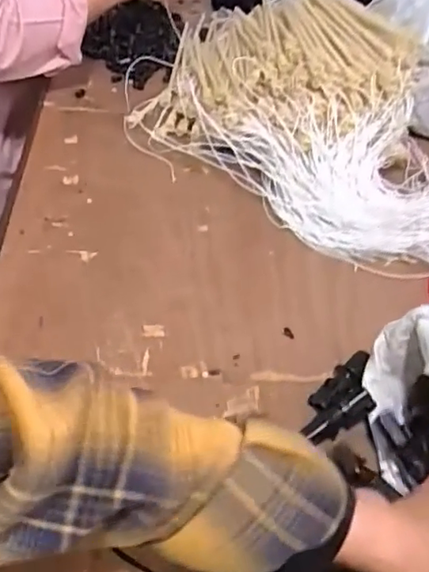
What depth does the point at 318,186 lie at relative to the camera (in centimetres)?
64.0

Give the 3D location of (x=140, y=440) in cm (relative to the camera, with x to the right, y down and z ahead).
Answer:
(-3.5, 7.3, 26.4)

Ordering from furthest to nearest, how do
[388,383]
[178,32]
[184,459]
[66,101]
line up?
[178,32], [66,101], [388,383], [184,459]

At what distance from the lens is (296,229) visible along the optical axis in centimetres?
63.3

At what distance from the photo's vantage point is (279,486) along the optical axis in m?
0.28

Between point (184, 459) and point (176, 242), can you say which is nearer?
point (184, 459)

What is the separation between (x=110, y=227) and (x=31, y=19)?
0.852 feet

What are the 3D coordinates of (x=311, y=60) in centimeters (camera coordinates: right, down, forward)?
(10.0, -23.3, 65.5)

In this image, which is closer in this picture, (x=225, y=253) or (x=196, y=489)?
(x=196, y=489)

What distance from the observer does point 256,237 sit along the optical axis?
2.067 ft

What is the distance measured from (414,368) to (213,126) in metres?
0.36

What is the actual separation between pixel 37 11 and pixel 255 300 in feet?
1.36

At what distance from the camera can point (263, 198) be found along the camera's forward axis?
25.75 inches

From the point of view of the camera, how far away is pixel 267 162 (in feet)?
2.17

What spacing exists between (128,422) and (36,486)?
2.15 inches

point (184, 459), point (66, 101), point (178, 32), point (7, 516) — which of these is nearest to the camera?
point (7, 516)

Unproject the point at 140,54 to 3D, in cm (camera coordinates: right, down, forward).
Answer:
(-10.3, -30.9, 83.2)

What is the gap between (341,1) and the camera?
0.79m

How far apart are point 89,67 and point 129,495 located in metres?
0.71

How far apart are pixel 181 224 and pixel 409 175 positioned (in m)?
0.28

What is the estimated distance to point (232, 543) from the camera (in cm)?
27.4

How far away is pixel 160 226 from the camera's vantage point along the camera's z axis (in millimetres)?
623

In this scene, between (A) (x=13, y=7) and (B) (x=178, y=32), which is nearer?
(A) (x=13, y=7)
